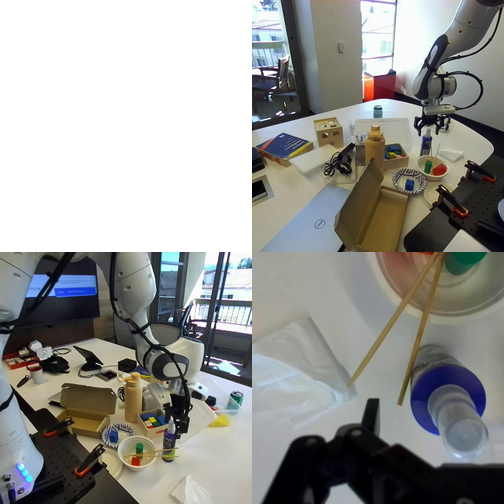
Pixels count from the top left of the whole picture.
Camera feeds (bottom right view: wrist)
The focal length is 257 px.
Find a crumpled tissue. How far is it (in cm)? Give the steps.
Position in the image: (286, 367)
Edges: (266, 335), (311, 421)
Size in pixels = sqrt((311 - 266)^2 + (421 - 335)^2) = 97 px
True size: about 11.5 cm
Distance from the camera = focal length * true size / size in pixels = 257 * 11.5 / 97 = 30.5 cm
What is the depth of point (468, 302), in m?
0.266
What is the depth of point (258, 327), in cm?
30.1
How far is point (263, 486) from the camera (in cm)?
35.3
